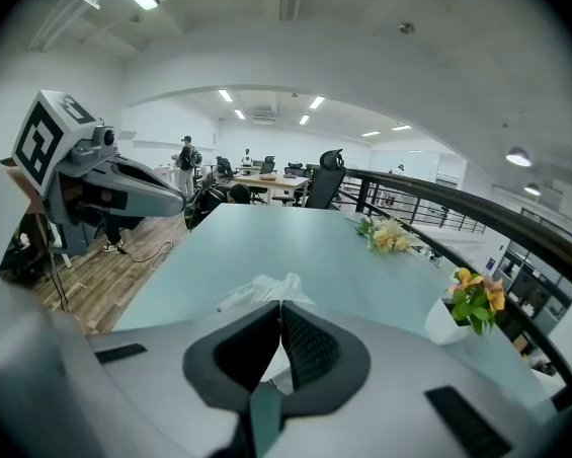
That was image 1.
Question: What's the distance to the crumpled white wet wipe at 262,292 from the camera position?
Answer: around 22.2 cm

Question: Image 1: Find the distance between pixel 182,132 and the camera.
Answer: around 364.2 cm

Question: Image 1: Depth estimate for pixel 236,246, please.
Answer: around 40.3 cm

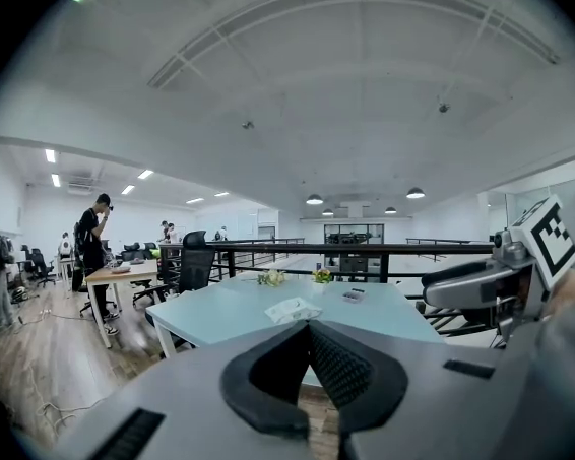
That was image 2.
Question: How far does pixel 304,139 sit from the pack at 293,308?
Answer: around 376.1 cm

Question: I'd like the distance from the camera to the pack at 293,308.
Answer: around 54.0 cm

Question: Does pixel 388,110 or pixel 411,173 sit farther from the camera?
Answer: pixel 411,173

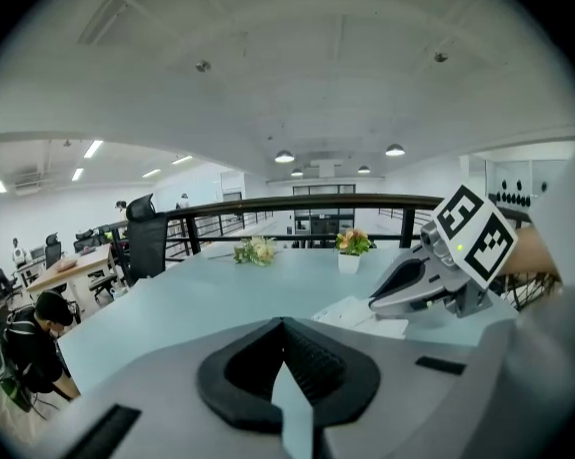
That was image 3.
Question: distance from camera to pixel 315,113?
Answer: around 333.5 cm

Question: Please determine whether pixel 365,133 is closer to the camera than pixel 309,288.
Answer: no

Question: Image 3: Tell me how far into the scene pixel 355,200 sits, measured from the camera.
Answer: around 72.5 cm

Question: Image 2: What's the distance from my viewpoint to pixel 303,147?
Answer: around 365.8 cm

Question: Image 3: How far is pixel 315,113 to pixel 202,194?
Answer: around 415.9 cm

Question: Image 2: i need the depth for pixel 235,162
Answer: around 329.3 cm

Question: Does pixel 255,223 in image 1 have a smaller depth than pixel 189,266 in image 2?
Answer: yes

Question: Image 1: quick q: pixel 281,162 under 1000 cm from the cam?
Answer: yes

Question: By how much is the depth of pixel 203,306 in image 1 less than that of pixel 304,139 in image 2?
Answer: 314.7 cm

